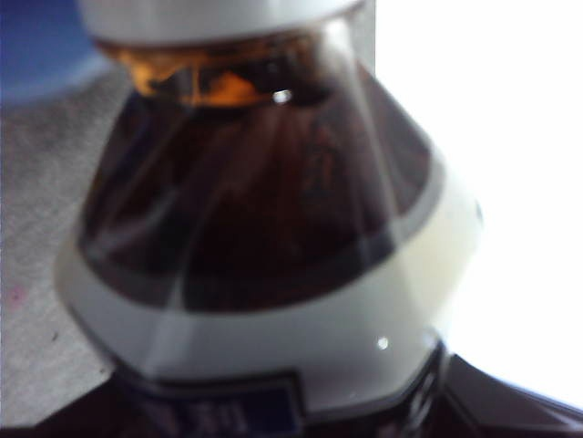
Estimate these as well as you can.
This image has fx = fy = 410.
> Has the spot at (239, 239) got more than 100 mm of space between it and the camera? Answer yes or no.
Yes
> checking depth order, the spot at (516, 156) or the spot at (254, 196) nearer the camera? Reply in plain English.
From the camera's viewpoint, the closer of the spot at (516, 156) and the spot at (254, 196) is the spot at (254, 196).
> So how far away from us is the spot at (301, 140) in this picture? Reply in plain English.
Along the camera's viewing axis, the spot at (301, 140) is 295 mm out.
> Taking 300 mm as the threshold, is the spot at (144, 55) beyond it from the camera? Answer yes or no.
No
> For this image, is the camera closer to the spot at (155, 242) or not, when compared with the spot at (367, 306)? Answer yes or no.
Yes
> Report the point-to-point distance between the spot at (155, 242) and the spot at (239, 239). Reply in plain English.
distance from the spot at (155, 242) to the spot at (239, 239) is roughly 41 mm
